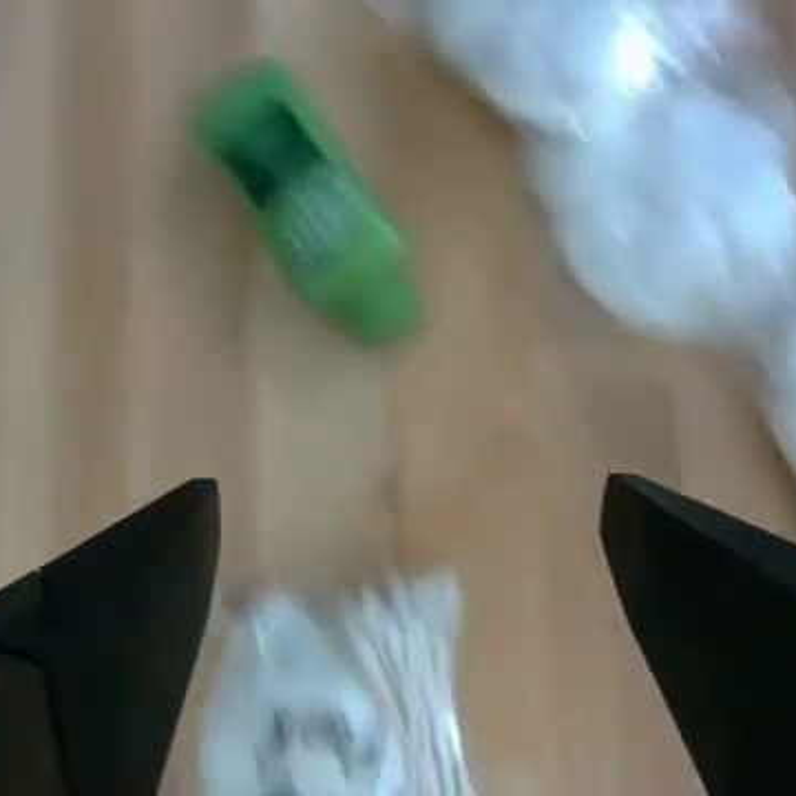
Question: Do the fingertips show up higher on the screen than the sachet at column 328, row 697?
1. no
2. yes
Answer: 2. yes

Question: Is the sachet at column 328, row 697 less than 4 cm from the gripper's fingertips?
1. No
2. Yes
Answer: 1. No

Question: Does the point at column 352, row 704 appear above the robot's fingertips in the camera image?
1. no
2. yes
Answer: 1. no

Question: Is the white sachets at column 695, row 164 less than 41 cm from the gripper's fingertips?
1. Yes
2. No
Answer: 1. Yes

